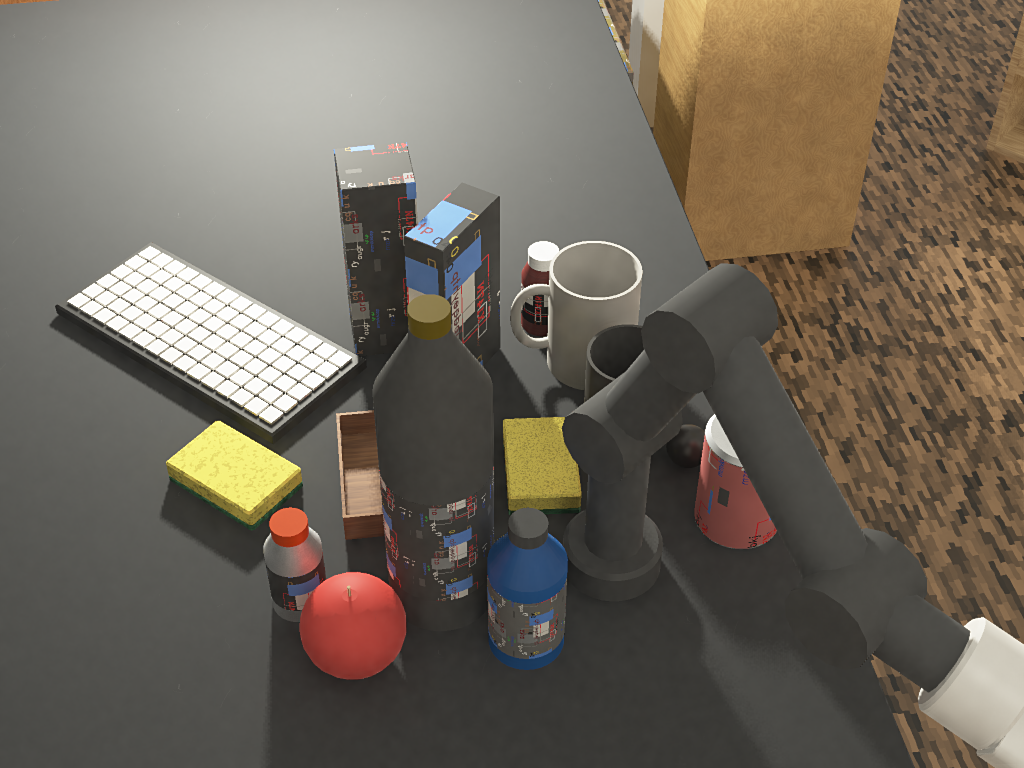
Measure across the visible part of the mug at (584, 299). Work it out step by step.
Physical size ≈ 12.0 cm
Edge pixels: (546, 347), (626, 249)
Size in pixels = √((626 - 546)² + (347 - 249)²) = 127 px
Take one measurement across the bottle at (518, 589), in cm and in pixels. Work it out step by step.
Physical size ≈ 6.0 cm
Edge pixels: (488, 589), (566, 589)
Size in pixels = 566 - 488 = 78 px
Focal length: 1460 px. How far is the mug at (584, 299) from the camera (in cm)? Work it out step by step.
Depth = focal length · physical size / size in pixels = 1460 · 12.0 / 127 = 138.0 cm
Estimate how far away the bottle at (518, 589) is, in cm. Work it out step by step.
Depth = focal length · physical size / size in pixels = 1460 · 6.0 / 78 = 112.3 cm
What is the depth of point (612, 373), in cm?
135.5
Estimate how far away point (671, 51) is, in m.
2.63
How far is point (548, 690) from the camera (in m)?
1.15
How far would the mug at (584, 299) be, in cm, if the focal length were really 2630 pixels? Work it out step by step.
Depth = focal length · physical size / size in pixels = 2630 · 12.0 / 127 = 248.5 cm
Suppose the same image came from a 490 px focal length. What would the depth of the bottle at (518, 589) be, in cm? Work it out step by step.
Depth = focal length · physical size / size in pixels = 490 · 6.0 / 78 = 37.7 cm
